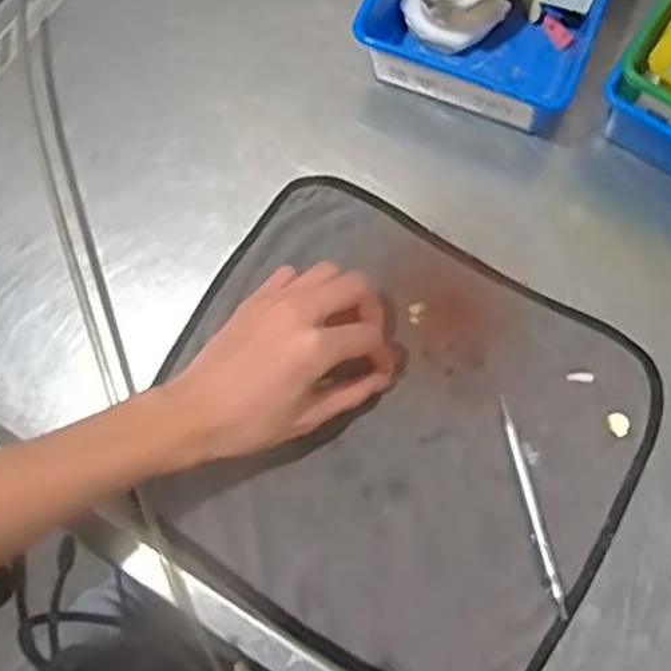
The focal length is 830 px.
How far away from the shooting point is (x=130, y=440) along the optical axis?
0.462 metres

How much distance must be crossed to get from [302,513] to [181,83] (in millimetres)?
322

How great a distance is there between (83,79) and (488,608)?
0.464 meters

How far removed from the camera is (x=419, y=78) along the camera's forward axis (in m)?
0.566

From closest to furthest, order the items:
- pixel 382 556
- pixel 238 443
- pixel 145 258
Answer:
pixel 238 443 → pixel 382 556 → pixel 145 258

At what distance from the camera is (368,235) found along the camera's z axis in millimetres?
573

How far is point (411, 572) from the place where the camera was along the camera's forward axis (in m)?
0.528

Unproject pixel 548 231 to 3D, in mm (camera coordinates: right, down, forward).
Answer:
(152, -74, 575)

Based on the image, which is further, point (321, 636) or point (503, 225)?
point (503, 225)

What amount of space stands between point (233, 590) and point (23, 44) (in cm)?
41.7

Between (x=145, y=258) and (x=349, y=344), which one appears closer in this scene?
(x=349, y=344)

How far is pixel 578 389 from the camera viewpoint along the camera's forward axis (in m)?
0.542

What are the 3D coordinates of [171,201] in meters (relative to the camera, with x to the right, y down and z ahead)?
(-0.115, -0.096, 0.594)

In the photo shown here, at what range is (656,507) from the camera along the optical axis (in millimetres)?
529

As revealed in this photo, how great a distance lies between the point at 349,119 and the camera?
0.605m

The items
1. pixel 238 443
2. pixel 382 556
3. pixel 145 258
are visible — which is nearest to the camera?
pixel 238 443

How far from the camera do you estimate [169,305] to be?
0.577 meters

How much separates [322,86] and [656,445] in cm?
34.8

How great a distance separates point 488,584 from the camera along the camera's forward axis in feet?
1.713

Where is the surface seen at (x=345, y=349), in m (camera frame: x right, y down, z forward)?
(0.007, 0.007, 0.485)

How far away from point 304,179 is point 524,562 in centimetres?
29.5

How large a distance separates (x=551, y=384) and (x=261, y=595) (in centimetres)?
22.4
